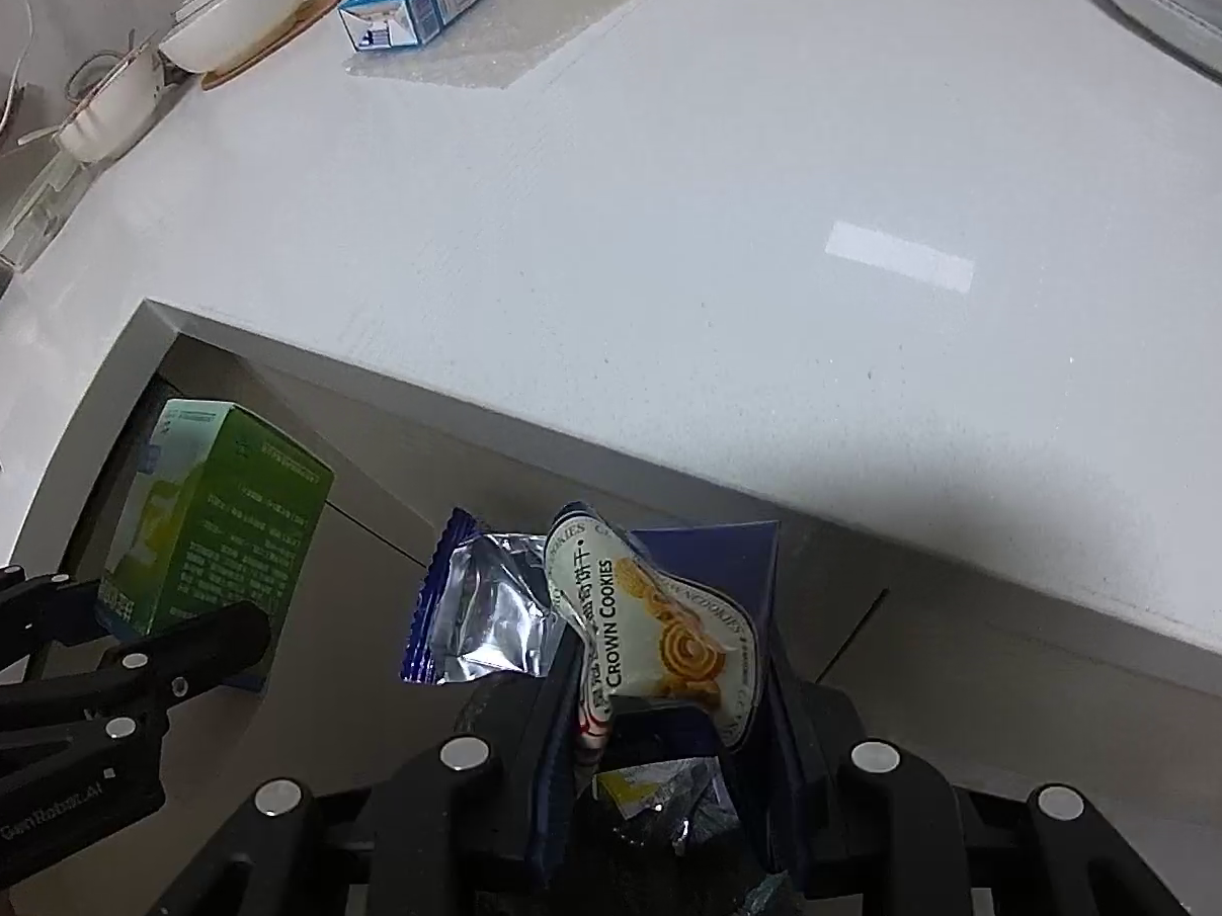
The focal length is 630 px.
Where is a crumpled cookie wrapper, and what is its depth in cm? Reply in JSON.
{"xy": [650, 623], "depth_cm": 9.6}
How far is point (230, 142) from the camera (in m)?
0.320
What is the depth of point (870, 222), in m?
0.185
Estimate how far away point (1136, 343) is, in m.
0.154
